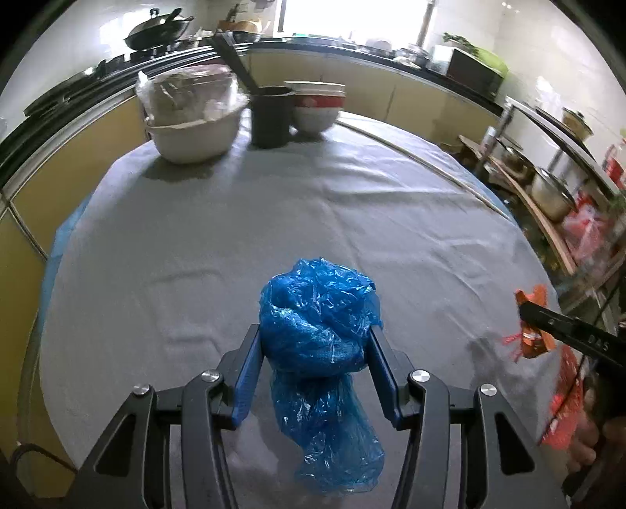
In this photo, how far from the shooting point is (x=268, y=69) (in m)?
1.02

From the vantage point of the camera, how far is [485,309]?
0.807 feet

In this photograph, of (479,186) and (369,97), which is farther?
(369,97)

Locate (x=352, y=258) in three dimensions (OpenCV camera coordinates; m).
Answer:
(0.044, -0.011, 0.261)

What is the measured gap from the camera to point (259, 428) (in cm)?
15.3

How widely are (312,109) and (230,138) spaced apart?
5.93 inches

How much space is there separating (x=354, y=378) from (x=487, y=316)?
0.639 feet

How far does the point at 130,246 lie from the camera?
22.9 cm

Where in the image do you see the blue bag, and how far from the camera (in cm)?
(319, 325), 10.3 cm

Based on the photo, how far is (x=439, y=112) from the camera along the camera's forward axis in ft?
3.65

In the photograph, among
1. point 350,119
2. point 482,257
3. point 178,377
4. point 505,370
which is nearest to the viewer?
point 178,377

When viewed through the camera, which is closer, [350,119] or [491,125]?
[350,119]

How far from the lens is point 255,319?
0.21 meters

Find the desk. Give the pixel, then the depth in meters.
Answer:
(273, 219), 0.280 meters

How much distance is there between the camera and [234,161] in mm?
347

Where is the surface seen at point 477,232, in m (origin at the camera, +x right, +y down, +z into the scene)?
(0.279, -0.061, 0.334)

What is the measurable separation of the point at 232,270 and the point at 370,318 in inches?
6.47

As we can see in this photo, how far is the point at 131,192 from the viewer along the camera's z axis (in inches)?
11.11

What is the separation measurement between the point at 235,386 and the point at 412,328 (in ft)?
0.65
